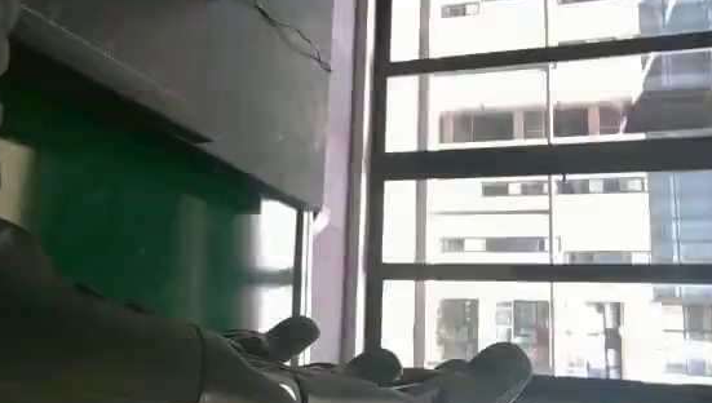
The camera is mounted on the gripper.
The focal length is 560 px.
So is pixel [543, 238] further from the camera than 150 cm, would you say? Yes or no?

yes

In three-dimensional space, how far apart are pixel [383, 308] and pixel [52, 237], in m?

Looks like 2.162 m.

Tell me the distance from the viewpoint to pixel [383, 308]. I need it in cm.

251.1 cm.

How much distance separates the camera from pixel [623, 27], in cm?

About 238.6 cm.

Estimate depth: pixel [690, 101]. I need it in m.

2.227 m from the camera.

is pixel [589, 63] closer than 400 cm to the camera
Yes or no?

yes

